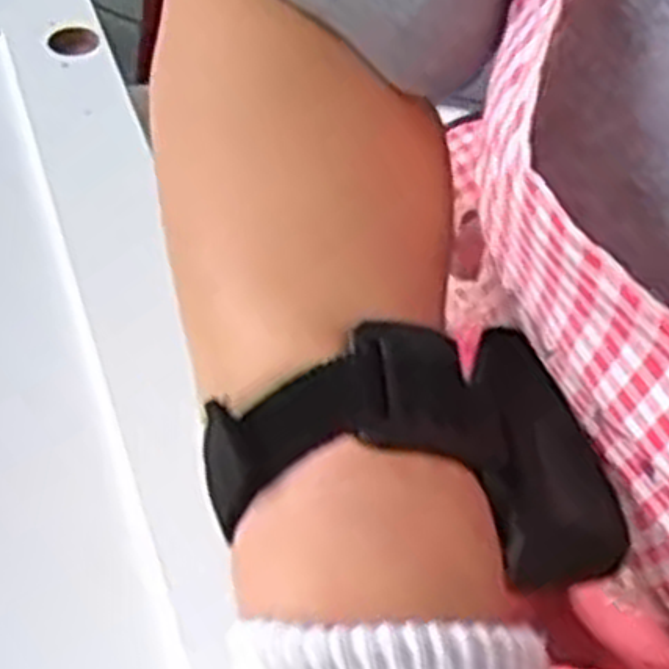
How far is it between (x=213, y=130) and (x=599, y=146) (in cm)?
11.5

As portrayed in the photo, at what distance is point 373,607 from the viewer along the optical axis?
0.260 metres

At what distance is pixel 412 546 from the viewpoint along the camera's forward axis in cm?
26.5

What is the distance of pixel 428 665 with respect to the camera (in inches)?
10.00

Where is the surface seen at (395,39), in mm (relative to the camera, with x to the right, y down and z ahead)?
(15, -74, 299)

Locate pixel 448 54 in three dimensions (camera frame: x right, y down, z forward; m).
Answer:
(0.028, -0.071, 0.302)

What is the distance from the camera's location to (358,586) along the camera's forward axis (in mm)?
261

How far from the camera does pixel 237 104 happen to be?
0.324m

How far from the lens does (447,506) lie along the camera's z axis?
27.4 cm

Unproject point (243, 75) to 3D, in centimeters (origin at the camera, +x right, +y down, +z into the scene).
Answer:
(-2.6, -7.2, 32.2)

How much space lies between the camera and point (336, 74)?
12.42 inches

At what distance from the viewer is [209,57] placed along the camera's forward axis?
327 millimetres

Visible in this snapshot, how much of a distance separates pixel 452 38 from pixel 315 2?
3.6cm

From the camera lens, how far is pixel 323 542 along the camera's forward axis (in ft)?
0.873

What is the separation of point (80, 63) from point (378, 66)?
289 mm

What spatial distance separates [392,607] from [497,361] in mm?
101
